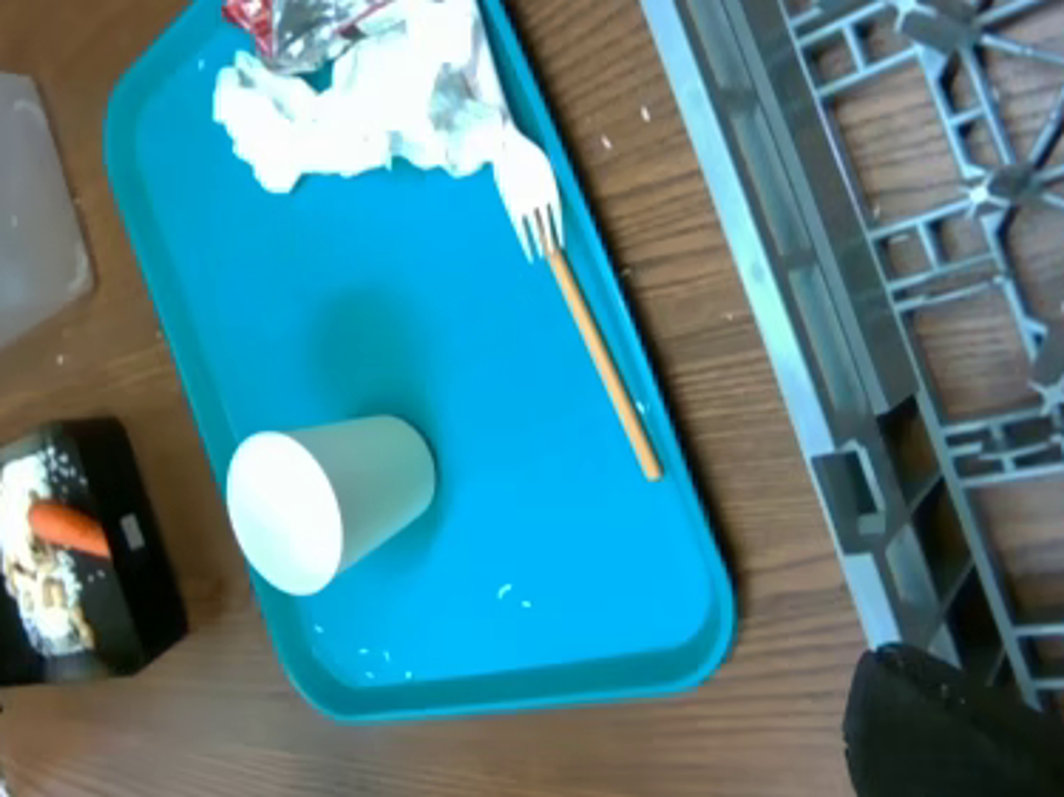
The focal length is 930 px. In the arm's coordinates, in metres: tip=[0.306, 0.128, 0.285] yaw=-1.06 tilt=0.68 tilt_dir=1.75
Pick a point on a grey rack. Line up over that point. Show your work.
Grey rack: at (801, 248)
Going straight down, the gripper lands at: (926, 315)
Error right in the image ≈ -0.028 m
Error up in the image ≈ 0.025 m
Image right, in the arm's axes = (cos(yaw), sin(yaw)) = (cos(-1.06), sin(-1.06)) = (0.489, -0.872)
Image up, in the arm's axes = (-sin(yaw), cos(yaw)) = (0.872, 0.489)
Move = error right × image right + error up × image up = -0.028 × (0.489, -0.872) + 0.025 × (0.872, 0.489) = (0.008, 0.037) m
New position = tip + move = (0.306, 0.128) + (0.008, 0.037) = (0.314, 0.165) m
Length of the move = √(0.008² + 0.037²) = 0.038 m
Lined up already (within 0.02 m)? 0.038 ≥ 0.02, so no
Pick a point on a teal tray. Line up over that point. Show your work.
Teal tray: at (353, 299)
Going straight down, the gripper lands at: (926, 315)
Error right in the image ≈ -0.272 m
Error up in the image ≈ -0.024 m
Image right, in the arm's axes = (cos(yaw), sin(yaw)) = (cos(-1.06), sin(-1.06)) = (0.489, -0.872)
Image up, in the arm's axes = (-sin(yaw), cos(yaw)) = (0.872, 0.489)
Move = error right × image right + error up × image up = -0.272 × (0.489, -0.872) + (-0.024) × (0.872, 0.489) = (-0.154, 0.225) m
New position = tip + move = (0.306, 0.128) + (-0.154, 0.225) = (0.152, 0.353) m
Length of the move = √((-0.154)² + 0.225²) = 0.273 m
Lined up already (within 0.02 m)? 0.273 ≥ 0.02, so no
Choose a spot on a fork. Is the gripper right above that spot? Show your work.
Fork: at (523, 171)
Going straight down, the gripper lands at: (926, 315)
Error right in the image ≈ -0.161 m
Error up in the image ≈ 0.044 m
Image right, in the arm's axes = (cos(yaw), sin(yaw)) = (cos(-1.06), sin(-1.06)) = (0.489, -0.872)
Image up, in the arm's axes = (-sin(yaw), cos(yaw)) = (0.872, 0.489)
Move = error right × image right + error up × image up = -0.161 × (0.489, -0.872) + 0.044 × (0.872, 0.489) = (-0.040, 0.162) m
New position = tip + move = (0.306, 0.128) + (-0.040, 0.162) = (0.266, 0.290) m
Length of the move = √((-0.040)² + 0.162²) = 0.167 m
Lined up (within 0.02 m)? 0.167 ≥ 0.02, so no
